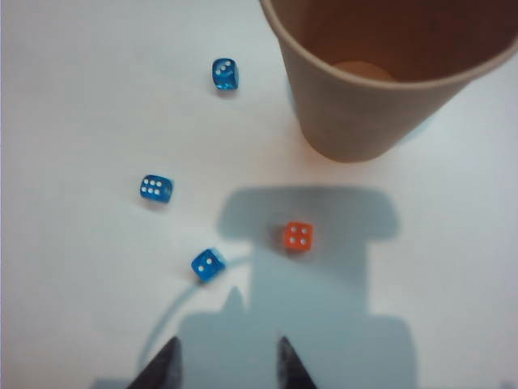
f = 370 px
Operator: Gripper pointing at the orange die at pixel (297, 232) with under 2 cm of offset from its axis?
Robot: no
